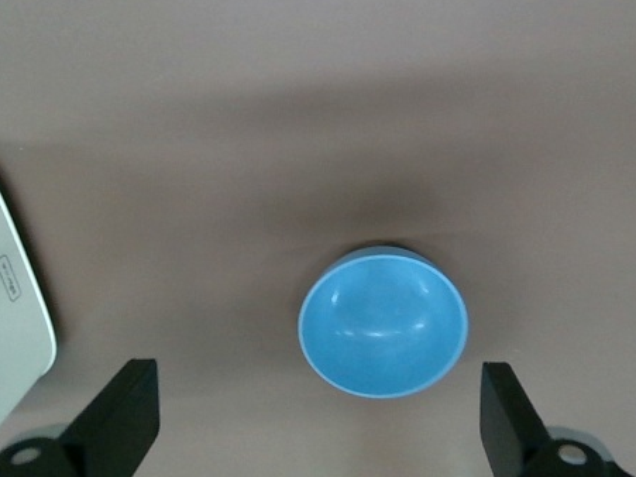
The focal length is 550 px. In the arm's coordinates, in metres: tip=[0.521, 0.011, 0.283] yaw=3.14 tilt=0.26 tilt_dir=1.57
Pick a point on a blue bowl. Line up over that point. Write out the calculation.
Blue bowl: pixel (382, 319)
Where the gripper would land: (342, 122)
Offset right in the picture ≈ 0.031 m
Offset up in the picture ≈ -0.176 m
Picture right, in the arm's axes = (cos(yaw), sin(yaw)) = (cos(3.14), sin(3.14)) = (-1.000, 0.002)
Picture up, in the arm's axes = (-sin(yaw), cos(yaw)) = (-0.002, -1.000)
Move = offset right × picture right + offset up × picture up = 0.031 × (-1.000, 0.002) + (-0.176) × (-0.002, -1.000) = (-0.031, 0.176) m
New position = tip + move = (0.521, 0.011) + (-0.031, 0.176) = (0.490, 0.187) m
Distance to move = √((-0.031)² + 0.176²) = 0.179 m
Lined up before the move (within 0.02 m)? 0.179 ≥ 0.02, so no
